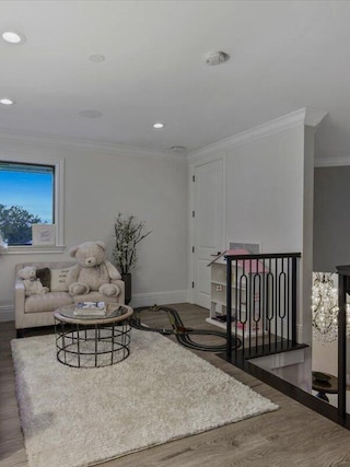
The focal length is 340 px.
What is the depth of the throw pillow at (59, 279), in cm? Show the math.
Edge pixels: (60, 268), (60, 291)
Real size ≈ 30.8 cm
Size in the image = 291 − 268 = 23 px
Depth = focal length × real size / size in the image = 340 × 30.8 / 23 = 455.3 cm
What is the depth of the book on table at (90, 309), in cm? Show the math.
Edge pixels: (74, 308), (106, 308)
Real size ≈ 31.6 cm
Size in the image = 106 − 74 = 32 px
Depth = focal length × real size / size in the image = 340 × 31.6 / 32 = 335.8 cm
